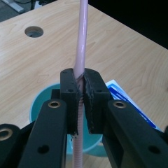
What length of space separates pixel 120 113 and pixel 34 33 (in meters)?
0.394

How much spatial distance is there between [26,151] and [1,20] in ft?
5.088

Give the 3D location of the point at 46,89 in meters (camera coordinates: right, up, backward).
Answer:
(-0.046, -0.006, -0.183)

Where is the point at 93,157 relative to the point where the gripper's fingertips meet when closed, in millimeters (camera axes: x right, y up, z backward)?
(16, -116, -133)

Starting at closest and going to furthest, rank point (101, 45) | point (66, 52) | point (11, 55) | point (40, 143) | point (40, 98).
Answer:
point (40, 143) < point (40, 98) < point (11, 55) < point (66, 52) < point (101, 45)

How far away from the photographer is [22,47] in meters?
0.349

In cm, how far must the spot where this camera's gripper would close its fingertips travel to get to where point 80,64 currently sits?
1.6

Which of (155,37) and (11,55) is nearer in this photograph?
(11,55)

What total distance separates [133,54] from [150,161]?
15.83 inches

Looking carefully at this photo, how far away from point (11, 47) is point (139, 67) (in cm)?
31.6

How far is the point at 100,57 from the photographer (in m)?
0.386

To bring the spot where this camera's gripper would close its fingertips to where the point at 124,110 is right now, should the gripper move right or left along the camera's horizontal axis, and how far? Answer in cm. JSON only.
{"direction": "right", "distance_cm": 2.1}

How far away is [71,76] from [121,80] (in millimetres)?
268

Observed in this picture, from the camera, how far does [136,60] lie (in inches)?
16.07

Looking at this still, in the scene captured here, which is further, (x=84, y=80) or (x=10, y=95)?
(x=10, y=95)

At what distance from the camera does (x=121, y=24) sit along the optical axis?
1.632 ft

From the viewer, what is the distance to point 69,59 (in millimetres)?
358

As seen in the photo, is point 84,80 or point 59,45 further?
point 59,45

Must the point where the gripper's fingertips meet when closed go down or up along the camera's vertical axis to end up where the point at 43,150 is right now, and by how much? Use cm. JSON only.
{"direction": "down", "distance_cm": 2.2}

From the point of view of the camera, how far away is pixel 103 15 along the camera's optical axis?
0.504m

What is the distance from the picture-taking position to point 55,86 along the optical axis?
190 millimetres

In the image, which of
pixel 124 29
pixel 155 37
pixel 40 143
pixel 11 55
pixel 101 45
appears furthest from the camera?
pixel 155 37

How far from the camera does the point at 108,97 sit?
8.6 cm

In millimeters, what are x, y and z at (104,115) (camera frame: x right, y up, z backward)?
(11, -18, -85)

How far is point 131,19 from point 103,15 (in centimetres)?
25.5

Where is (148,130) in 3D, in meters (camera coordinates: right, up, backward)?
(0.026, -0.019, -0.064)

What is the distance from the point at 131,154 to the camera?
0.057 meters
